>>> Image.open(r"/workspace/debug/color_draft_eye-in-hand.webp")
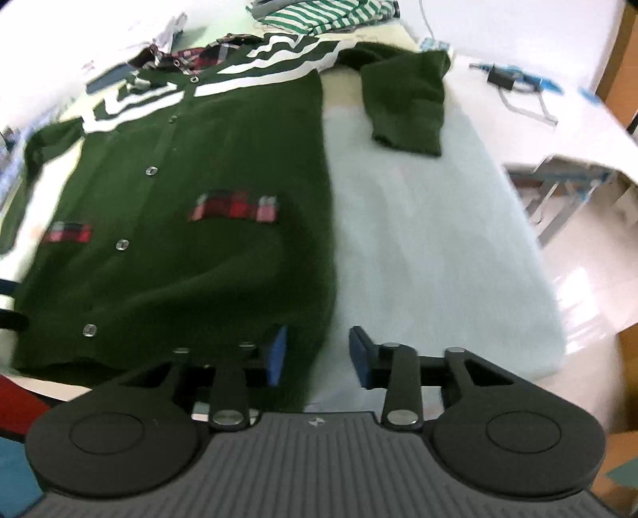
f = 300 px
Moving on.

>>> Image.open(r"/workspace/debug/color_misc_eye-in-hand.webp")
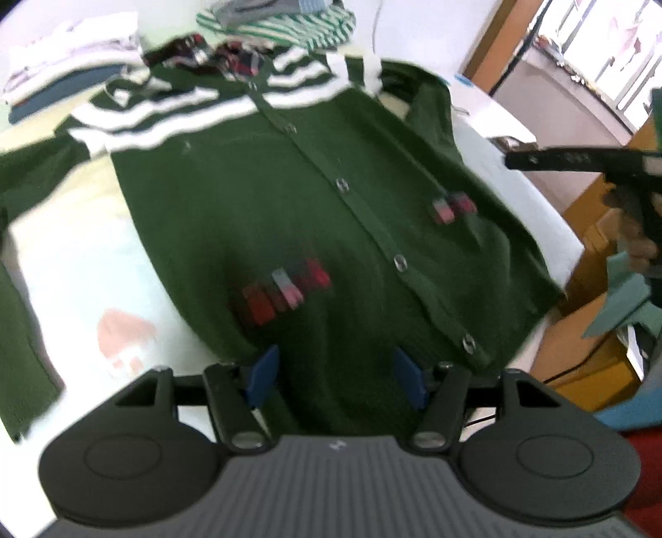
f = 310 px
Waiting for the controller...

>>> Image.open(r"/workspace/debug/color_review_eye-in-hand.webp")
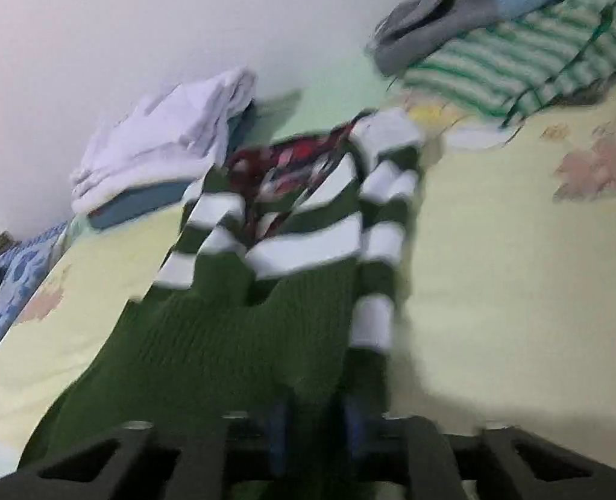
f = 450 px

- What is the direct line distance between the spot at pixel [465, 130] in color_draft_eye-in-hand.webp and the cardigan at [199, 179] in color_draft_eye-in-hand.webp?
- The distance from the spot at pixel [465, 130] in color_draft_eye-in-hand.webp to the cardigan at [199, 179] in color_draft_eye-in-hand.webp is 26.2 centimetres.
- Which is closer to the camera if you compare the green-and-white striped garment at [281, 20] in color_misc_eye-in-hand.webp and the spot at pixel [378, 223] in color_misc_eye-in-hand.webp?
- Between the green-and-white striped garment at [281, 20] in color_misc_eye-in-hand.webp and the spot at pixel [378, 223] in color_misc_eye-in-hand.webp, the one that comes first in depth is the spot at pixel [378, 223] in color_misc_eye-in-hand.webp.
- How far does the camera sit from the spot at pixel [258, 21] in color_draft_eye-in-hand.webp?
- The depth of the spot at pixel [258, 21] in color_draft_eye-in-hand.webp is 50.5 centimetres.
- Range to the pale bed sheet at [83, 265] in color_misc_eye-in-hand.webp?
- As far as I can tell, the pale bed sheet at [83, 265] in color_misc_eye-in-hand.webp is 16.9 centimetres from the camera.
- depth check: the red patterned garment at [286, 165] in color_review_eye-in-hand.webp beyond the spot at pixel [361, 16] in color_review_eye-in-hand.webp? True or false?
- false
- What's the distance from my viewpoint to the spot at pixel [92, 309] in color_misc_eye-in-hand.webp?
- From the lens, the spot at pixel [92, 309] in color_misc_eye-in-hand.webp is about 15.7 centimetres away.
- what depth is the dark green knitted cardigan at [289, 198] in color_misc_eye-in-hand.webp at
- The dark green knitted cardigan at [289, 198] in color_misc_eye-in-hand.webp has a depth from the camera of 24.1 centimetres.
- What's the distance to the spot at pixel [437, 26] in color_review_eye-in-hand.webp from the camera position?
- Seen from the camera, the spot at pixel [437, 26] in color_review_eye-in-hand.webp lies at a depth of 36.9 centimetres.
